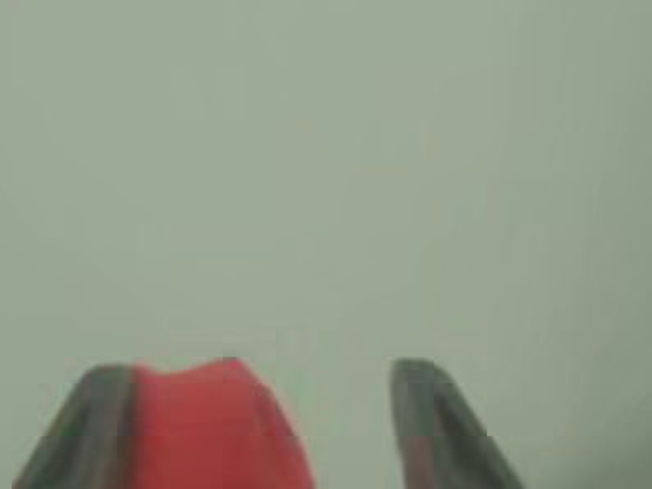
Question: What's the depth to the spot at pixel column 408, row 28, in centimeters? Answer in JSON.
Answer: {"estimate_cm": 75.2}

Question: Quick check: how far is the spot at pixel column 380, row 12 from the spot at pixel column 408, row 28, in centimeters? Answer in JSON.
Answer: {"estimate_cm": 3.4}

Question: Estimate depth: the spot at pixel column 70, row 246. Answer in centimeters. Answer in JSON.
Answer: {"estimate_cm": 58.6}

